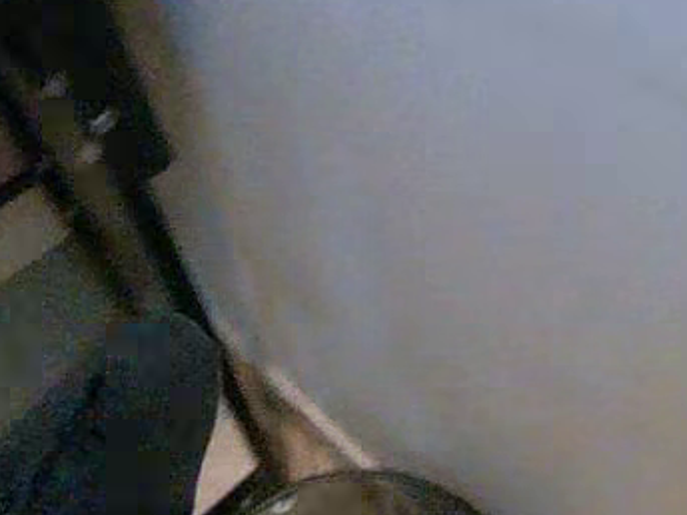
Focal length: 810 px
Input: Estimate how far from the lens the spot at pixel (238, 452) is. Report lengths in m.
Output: The camera is 0.801 meters from the spot at pixel (238, 452).
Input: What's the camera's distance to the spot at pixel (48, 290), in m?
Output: Roughly 0.865 meters from the viewpoint.
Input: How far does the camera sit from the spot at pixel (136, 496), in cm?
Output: Roughly 7.9 centimeters.
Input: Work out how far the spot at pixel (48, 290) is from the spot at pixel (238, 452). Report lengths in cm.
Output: It's about 26.1 centimeters.
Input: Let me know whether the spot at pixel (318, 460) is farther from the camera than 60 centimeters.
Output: Yes
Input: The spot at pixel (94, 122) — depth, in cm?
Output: It's roughly 43.6 centimeters from the lens.
